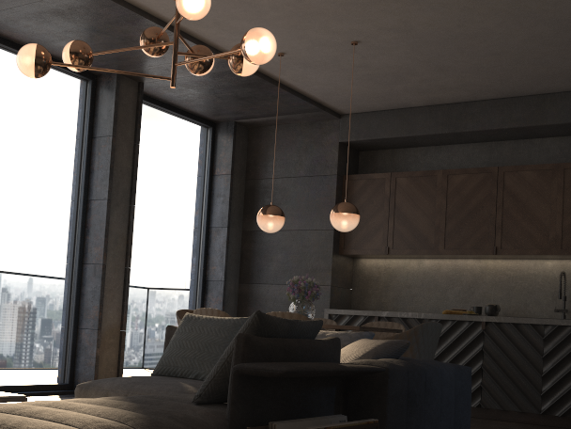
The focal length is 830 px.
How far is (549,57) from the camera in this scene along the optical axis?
6.98 meters

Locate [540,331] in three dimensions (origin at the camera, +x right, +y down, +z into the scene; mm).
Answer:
(2302, 1061, 7538)

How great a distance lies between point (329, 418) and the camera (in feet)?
11.1

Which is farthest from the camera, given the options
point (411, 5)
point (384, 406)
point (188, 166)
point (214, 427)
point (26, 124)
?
point (188, 166)

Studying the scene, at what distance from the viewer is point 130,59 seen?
7.43m

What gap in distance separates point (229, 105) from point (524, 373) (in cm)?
398

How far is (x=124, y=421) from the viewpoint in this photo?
2806 millimetres

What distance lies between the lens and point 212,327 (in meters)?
5.01

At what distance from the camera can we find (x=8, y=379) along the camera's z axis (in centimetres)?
695

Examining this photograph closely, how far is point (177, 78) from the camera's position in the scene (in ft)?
26.0

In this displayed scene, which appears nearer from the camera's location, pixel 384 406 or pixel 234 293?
pixel 384 406

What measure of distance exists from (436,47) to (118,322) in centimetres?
376

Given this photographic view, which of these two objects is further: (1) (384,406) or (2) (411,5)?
(2) (411,5)

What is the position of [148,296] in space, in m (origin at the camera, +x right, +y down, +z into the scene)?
(-1.42, 0.85, 8.52)

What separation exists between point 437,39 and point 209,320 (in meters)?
3.07

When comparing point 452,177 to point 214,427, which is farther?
point 452,177

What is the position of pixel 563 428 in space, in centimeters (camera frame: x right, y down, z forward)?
(243, 188, 727)

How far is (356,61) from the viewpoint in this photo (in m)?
7.32

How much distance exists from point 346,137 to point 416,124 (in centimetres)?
80

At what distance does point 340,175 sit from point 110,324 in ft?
9.84

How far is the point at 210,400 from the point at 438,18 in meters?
3.87

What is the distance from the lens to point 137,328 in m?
8.36

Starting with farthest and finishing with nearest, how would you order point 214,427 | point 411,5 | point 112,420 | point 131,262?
point 131,262
point 411,5
point 214,427
point 112,420
